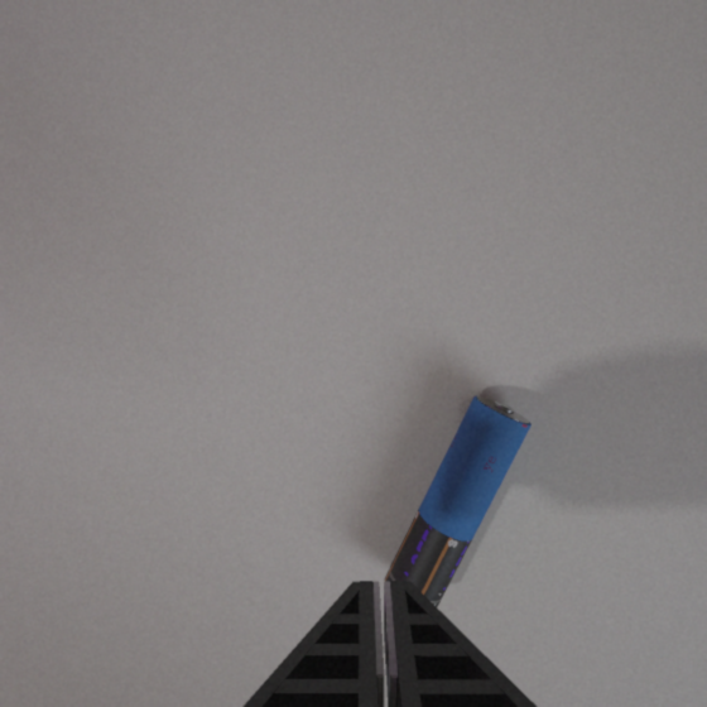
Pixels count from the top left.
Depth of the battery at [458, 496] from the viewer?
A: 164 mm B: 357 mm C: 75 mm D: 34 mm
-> A: 164 mm
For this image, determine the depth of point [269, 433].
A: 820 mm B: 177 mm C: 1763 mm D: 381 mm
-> B: 177 mm
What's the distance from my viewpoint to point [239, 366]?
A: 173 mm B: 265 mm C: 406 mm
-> A: 173 mm
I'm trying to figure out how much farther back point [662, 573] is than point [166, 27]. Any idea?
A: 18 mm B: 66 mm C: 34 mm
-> C: 34 mm
